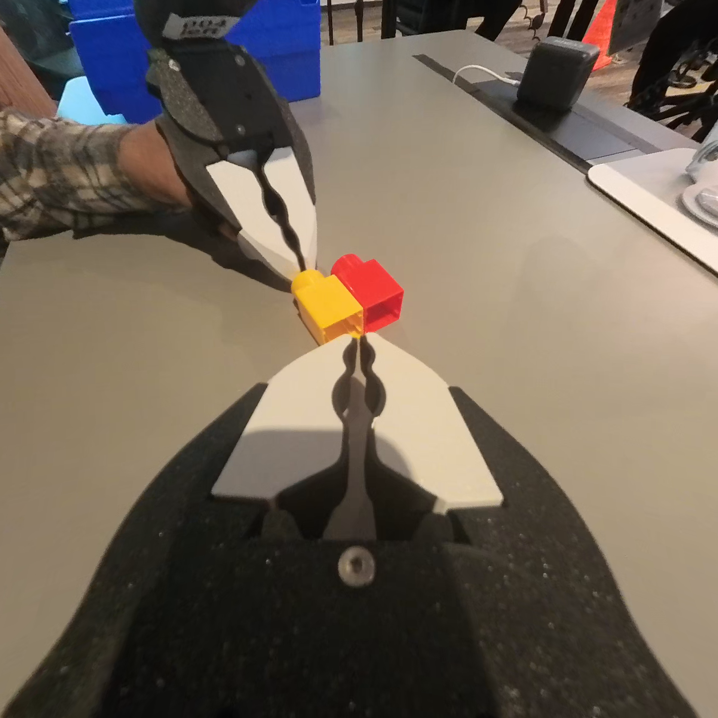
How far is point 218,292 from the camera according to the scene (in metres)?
0.247

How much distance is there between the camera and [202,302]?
0.791 feet

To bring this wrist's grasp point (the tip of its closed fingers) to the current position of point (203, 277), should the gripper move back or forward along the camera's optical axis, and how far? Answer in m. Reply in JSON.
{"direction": "forward", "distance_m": 0.112}

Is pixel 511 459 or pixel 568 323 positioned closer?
pixel 511 459

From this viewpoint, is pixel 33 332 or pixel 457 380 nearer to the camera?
pixel 457 380

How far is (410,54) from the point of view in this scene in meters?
0.553

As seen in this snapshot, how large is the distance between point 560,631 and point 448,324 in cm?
19.9

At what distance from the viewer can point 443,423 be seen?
8.2 cm

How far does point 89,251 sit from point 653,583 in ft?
1.500

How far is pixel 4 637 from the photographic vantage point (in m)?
0.136

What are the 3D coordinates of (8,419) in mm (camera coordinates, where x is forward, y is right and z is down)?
(191, -222, 38)

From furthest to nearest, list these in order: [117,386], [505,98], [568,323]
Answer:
1. [505,98]
2. [568,323]
3. [117,386]

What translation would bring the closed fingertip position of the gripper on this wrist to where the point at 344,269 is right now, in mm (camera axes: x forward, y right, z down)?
(71, -10, -54)

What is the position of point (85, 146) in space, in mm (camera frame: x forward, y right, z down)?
(237, -215, -167)

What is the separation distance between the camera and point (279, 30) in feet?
1.222

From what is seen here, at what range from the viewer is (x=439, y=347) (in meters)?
0.216

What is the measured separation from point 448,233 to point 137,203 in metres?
0.280

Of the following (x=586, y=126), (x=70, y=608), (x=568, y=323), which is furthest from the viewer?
(x=586, y=126)

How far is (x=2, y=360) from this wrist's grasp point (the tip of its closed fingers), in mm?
262

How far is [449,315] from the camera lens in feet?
0.759

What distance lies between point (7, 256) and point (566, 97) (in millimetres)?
658

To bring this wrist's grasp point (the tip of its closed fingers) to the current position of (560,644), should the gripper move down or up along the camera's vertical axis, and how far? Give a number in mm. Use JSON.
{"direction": "down", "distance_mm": 49}

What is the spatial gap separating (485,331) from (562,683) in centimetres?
20.6

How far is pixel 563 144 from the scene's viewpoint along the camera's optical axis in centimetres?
36.8

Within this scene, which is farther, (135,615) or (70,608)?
(70,608)

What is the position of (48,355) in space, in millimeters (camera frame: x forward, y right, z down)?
(215, -222, -2)

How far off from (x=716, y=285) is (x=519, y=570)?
0.338 meters
